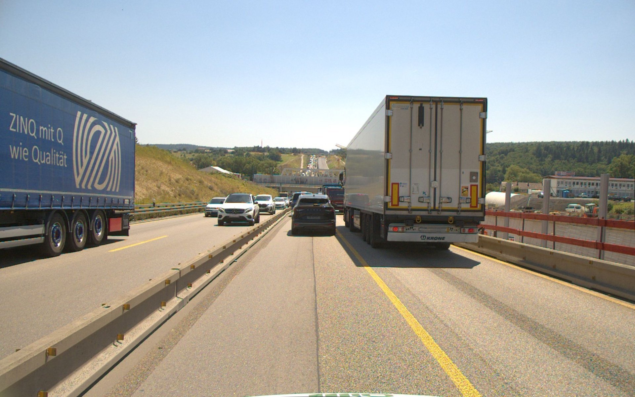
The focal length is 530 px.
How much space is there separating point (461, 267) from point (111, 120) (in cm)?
1115

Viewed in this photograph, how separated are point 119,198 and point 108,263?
17.9ft

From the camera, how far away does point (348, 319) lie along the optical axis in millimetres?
6667

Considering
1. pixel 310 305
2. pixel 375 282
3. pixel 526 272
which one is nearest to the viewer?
pixel 310 305

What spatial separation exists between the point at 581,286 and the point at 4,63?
11.6 meters

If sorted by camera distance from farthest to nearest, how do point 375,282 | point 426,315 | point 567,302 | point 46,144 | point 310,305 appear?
point 46,144 > point 375,282 > point 567,302 > point 310,305 > point 426,315

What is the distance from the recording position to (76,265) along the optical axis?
448 inches

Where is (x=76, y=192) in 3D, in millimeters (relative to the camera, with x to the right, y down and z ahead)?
(-6309, -63, 13710)

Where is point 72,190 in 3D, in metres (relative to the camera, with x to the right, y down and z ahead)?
(-6.36, -0.12, 13.56)

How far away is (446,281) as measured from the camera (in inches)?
392

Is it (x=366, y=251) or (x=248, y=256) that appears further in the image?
(x=366, y=251)

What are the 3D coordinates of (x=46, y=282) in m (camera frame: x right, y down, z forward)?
(-4.83, 1.44, 9.34)

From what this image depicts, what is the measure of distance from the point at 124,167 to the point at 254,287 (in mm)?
10312

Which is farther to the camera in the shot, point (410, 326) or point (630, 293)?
point (630, 293)

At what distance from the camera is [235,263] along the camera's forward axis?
12.1 metres

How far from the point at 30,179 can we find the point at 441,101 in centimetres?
954

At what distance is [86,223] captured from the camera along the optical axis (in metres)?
14.8

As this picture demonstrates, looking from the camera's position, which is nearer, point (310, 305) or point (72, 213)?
point (310, 305)

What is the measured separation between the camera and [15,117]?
11.0 m

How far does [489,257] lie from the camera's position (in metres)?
14.2

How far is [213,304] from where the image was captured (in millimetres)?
7539

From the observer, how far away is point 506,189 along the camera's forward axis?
30494 millimetres

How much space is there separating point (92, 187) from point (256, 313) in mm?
9730
